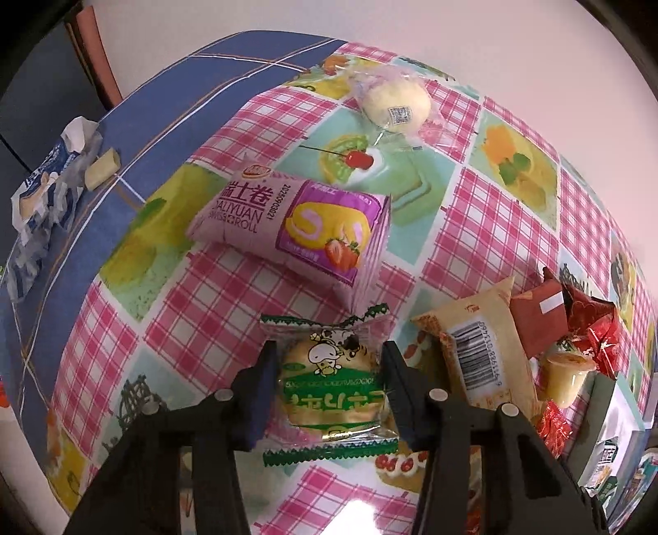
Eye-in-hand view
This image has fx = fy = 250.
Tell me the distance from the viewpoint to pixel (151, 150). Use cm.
16.8 centimetres

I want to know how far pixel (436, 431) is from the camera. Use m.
0.061 metres

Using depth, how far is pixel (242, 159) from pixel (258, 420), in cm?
17.1 centimetres

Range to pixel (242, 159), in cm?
16.5 centimetres

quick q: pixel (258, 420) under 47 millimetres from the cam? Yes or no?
no

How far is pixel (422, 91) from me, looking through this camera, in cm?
15.3 centimetres

